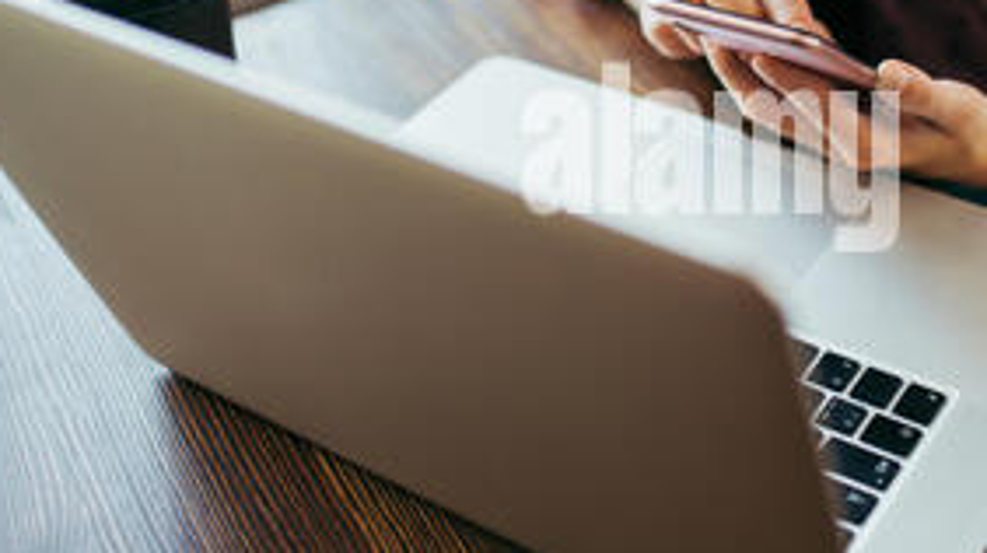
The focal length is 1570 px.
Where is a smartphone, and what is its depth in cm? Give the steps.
Position in the image: (764, 40)
Edge pixels: (649, 1), (876, 78)
Apparent size = sqrt((876 - 649)^2 + (78 - 1)^2) = 240 px
Real size ≈ 11.7 cm
Distance from the camera = focal length * real size / apparent size = 1570 * 11.7 / 240 = 76.5 cm
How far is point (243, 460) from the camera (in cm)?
74.0
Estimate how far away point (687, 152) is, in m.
0.87
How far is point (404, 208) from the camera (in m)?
0.55
